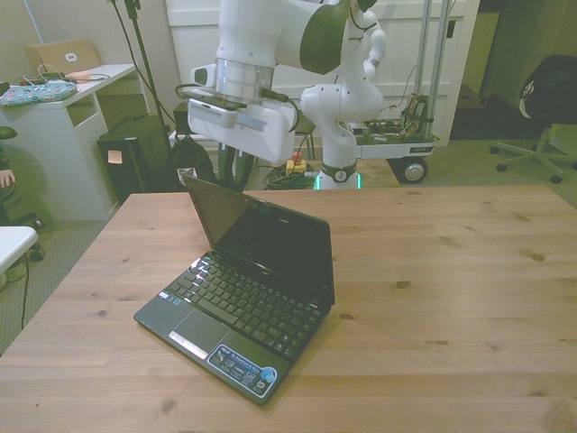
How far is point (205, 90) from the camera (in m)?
0.538
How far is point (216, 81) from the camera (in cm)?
50.1
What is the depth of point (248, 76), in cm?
48.2
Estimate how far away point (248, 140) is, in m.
0.525
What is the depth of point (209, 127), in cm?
56.7
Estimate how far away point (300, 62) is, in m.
0.546
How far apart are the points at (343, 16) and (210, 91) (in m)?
0.224
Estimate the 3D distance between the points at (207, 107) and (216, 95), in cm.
3.6
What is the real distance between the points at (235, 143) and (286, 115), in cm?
9.9
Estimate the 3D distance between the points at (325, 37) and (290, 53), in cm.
6.0
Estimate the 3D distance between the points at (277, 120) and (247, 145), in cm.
6.9
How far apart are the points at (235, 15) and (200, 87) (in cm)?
12.8
